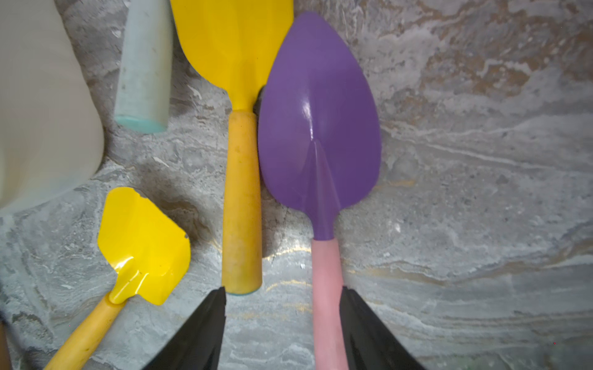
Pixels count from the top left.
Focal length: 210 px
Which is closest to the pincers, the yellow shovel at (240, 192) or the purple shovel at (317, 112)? yellow shovel
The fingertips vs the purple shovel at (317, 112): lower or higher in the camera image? lower
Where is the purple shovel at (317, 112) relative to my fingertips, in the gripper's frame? right by 18 mm, up by 68 mm and forward by 62 mm
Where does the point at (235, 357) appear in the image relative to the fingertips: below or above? below
